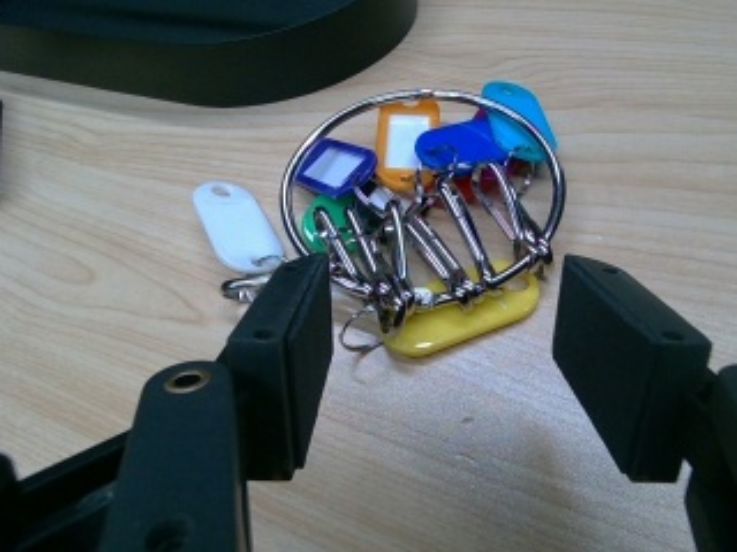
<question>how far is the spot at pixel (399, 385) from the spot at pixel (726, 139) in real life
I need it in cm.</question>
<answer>14.4 cm</answer>
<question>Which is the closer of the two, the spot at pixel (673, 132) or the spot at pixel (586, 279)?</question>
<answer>the spot at pixel (586, 279)</answer>
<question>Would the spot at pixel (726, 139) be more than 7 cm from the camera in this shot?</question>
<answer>yes</answer>
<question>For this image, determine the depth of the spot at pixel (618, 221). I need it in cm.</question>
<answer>15.3 cm</answer>
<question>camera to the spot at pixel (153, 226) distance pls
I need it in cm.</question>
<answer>18.8 cm</answer>
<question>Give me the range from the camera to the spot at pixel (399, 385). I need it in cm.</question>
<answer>13.4 cm</answer>
